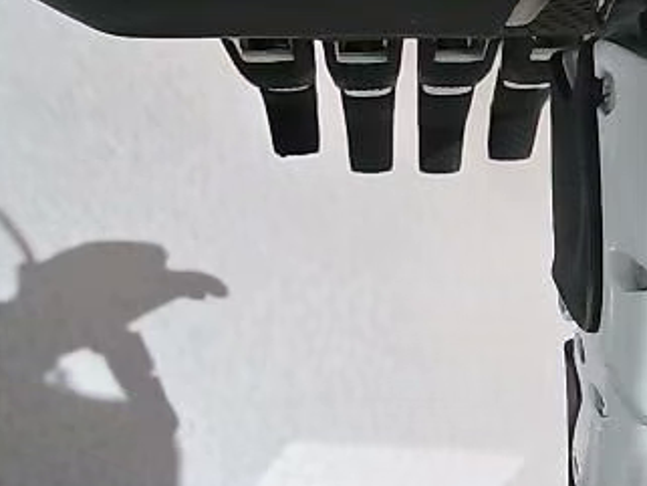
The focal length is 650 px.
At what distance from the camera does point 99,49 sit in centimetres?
66.1

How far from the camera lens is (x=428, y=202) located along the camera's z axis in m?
0.767

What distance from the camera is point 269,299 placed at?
2.164 feet

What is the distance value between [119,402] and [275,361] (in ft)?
0.458

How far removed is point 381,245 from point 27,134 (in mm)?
359

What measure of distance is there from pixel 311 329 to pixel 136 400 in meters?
0.173

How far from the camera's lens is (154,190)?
64.4 cm

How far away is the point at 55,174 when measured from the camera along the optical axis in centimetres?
61.3

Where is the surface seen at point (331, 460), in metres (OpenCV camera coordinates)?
(0.010, 0.209, 0.643)

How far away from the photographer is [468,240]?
2.547ft

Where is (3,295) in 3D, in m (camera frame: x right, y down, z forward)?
(-0.257, 0.041, 0.573)

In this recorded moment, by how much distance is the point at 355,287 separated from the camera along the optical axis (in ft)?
2.301

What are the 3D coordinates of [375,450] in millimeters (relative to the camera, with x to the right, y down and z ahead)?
(54, 208, 664)

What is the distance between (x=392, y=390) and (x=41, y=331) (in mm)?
332

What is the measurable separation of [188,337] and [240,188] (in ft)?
0.517

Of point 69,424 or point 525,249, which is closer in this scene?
point 69,424

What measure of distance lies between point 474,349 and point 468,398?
5.5 centimetres

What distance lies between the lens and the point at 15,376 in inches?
22.13

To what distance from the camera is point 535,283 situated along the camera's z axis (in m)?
0.801
